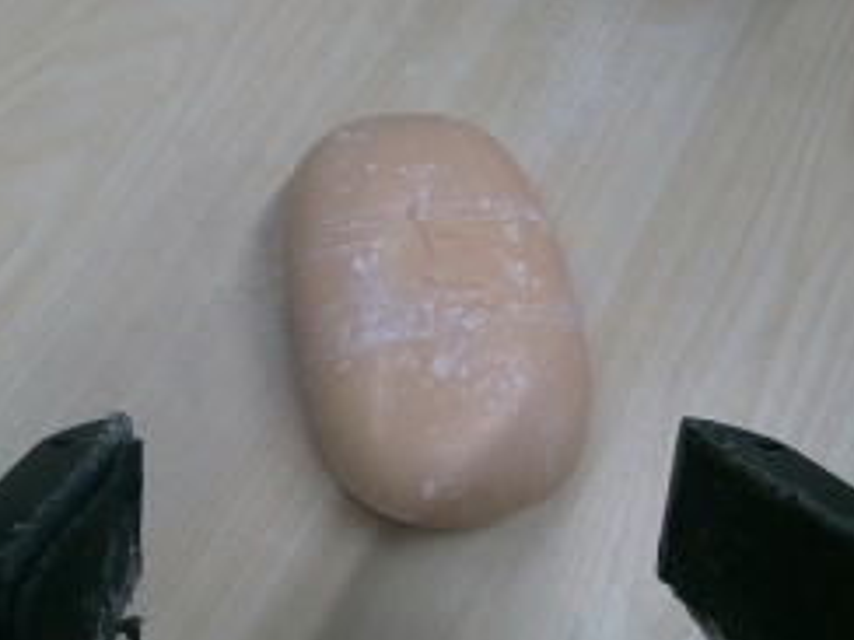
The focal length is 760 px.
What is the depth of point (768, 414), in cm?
17.1
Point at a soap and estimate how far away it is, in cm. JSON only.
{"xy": [435, 320], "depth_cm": 14.2}
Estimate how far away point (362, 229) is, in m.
0.15
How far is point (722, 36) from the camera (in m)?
0.21
